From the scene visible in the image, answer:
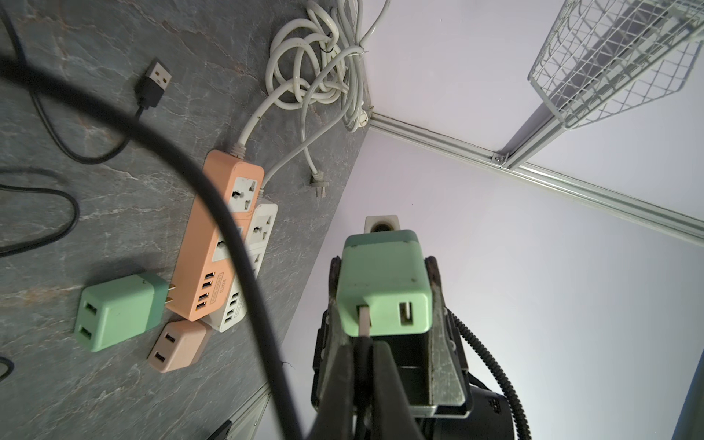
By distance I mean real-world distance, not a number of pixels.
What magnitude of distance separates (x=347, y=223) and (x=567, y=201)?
59.9 centimetres

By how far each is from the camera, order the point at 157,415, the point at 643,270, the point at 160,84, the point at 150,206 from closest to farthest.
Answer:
the point at 160,84 → the point at 150,206 → the point at 157,415 → the point at 643,270

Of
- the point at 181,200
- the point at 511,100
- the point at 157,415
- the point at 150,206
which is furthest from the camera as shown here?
the point at 511,100

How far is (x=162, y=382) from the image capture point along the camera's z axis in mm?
283

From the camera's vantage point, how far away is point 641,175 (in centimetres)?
52.9

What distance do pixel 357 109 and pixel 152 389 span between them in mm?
402

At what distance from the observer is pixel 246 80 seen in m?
0.24

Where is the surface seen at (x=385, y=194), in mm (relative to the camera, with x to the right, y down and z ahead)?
(89, -61, 725)

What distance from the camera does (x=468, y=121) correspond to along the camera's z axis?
60.4 cm

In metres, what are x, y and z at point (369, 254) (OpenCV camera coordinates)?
(0.006, 0.015, 0.105)

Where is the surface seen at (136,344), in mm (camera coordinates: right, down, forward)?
(-206, 113, 232)

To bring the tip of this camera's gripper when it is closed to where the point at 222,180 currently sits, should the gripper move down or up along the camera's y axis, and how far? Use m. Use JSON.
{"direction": "up", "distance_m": 0.082}

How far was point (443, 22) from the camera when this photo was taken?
0.40 meters

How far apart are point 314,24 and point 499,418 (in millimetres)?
395

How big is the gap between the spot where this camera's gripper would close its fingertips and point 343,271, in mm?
30

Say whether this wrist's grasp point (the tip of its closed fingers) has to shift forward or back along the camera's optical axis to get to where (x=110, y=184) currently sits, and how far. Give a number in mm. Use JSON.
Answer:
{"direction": "forward", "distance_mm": 73}

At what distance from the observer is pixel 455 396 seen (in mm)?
117

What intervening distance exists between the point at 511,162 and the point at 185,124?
2.251 ft

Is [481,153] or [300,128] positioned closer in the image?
[300,128]

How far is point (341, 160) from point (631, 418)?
914mm

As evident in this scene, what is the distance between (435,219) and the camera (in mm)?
703

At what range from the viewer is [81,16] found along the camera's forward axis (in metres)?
0.13

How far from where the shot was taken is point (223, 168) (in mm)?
226

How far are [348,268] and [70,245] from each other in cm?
19.2

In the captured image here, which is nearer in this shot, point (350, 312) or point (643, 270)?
point (350, 312)

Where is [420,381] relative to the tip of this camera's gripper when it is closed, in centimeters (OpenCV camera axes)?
(3.3, 2.7, 2.8)

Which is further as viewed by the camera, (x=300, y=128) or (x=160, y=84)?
(x=300, y=128)
